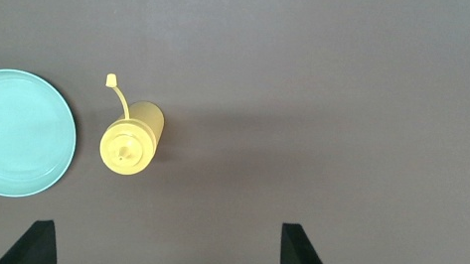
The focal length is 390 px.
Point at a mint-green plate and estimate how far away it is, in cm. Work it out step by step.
Location: (10, 126)
Edge pixels: (10, 69), (10, 196)
Span in the image = 196 − 69 = 127 px
Actual span ≈ 19.6 cm
Distance = focal length × actual span / span in the image = 390 × 19.6 / 127 = 60.2 cm
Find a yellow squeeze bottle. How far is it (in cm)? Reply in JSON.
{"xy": [129, 141], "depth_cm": 43.1}
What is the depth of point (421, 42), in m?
0.584
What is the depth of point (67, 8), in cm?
58.0
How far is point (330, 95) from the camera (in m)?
0.593
